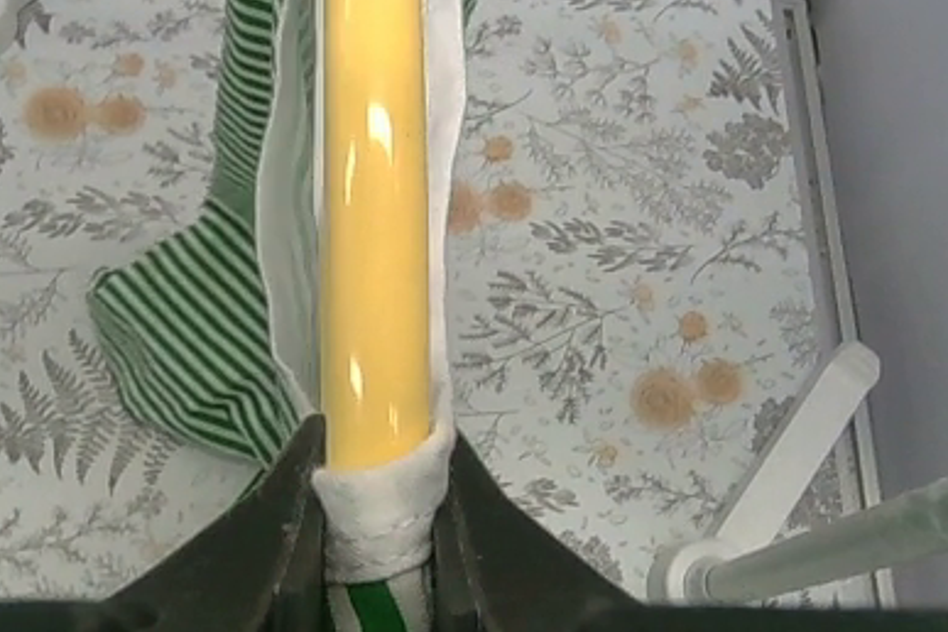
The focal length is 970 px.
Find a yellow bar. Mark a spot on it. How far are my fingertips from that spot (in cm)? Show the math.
Where the fingertips would meet: pixel (381, 438), depth ≈ 14.9 cm
Yellow bar: pixel (376, 96), depth ≈ 10.5 cm
Ahead = object depth - fingertip depth = 10.5 - 14.9 = -4.4 cm
Right of the fingertips ≈ 0.0 cm
Down from the fingertips ≈ -4.3 cm
Total distance = sqrt(ahead^2 + right^2 + down^2) = sqrt((-4.4)^2 + 0.0^2 + (-4.3)^2) = 6.2 cm
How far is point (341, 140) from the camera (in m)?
0.105
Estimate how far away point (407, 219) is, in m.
0.104
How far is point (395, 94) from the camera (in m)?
0.105
